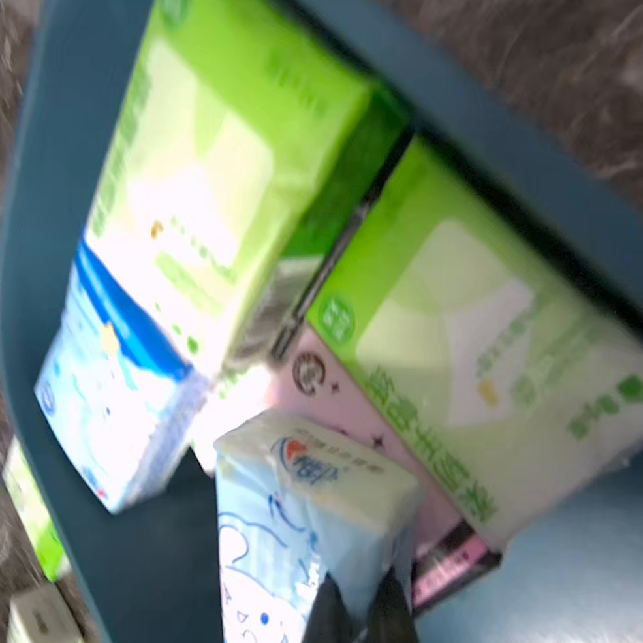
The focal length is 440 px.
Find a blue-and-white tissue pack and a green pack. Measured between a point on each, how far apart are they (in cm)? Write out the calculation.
Blue-and-white tissue pack: pixel (318, 503), depth ≈ 8.8 cm
Green pack: pixel (257, 133), depth ≈ 8.2 cm
Offset across the image ≈ 6.7 cm
Depth offset = 8.8 - 8.2 = 0.6 cm
Straight-line distance = √(offset across the image² + depth offset²) = √(6.7² + 0.6²) = 6.7 cm
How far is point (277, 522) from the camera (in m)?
0.095
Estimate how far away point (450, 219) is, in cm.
8.8
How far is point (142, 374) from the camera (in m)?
0.113
